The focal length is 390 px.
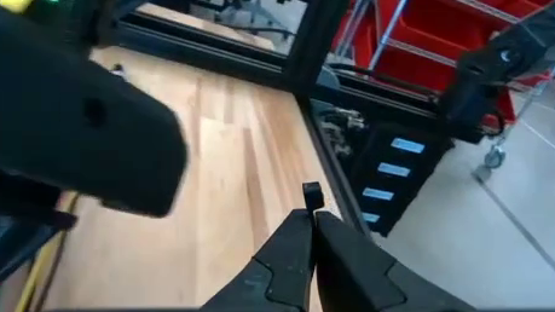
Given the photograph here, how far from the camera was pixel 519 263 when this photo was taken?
182.5cm

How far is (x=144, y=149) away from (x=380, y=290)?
0.064 meters

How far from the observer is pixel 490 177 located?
8.351 feet

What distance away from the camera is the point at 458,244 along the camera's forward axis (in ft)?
5.814

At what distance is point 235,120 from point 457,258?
63.76 inches

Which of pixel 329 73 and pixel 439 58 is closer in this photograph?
pixel 329 73

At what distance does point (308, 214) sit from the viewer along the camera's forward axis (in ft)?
0.339

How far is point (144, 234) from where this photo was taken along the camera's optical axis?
21.7 centimetres

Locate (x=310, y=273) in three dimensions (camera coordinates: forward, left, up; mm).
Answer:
(71, -6, -22)

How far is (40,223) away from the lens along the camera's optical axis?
0.125 m

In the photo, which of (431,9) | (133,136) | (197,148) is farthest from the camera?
(431,9)

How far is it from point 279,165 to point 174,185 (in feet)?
0.733

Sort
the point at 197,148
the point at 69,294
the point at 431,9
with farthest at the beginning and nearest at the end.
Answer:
the point at 431,9
the point at 197,148
the point at 69,294

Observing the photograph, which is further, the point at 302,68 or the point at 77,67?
the point at 302,68

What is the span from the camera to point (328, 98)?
46.8 cm

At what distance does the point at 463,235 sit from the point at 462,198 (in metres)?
0.366

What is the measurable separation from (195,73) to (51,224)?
30.6 centimetres

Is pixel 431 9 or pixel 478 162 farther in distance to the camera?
pixel 478 162

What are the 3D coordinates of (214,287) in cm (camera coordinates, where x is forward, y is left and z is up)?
(20.5, 3.3, -6.9)

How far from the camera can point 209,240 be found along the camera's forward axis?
231 millimetres

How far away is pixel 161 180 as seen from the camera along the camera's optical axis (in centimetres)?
10.1

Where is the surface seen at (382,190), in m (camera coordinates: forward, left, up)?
(0.549, -0.147, -0.048)

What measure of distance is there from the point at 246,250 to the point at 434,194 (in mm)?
2051
